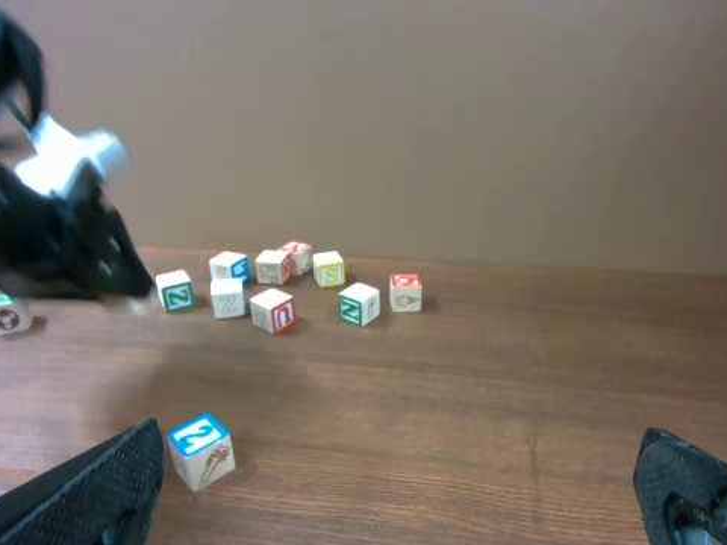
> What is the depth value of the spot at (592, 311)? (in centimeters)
It's 50.8 centimeters away.
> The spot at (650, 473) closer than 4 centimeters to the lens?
no
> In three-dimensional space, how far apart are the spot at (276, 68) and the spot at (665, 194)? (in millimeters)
Around 474 millimeters, point to point.
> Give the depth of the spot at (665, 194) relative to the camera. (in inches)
About 21.7 inches from the camera.
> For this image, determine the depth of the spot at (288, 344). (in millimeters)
464 millimeters.
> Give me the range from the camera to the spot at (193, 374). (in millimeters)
The spot at (193, 374) sits about 425 millimeters away.
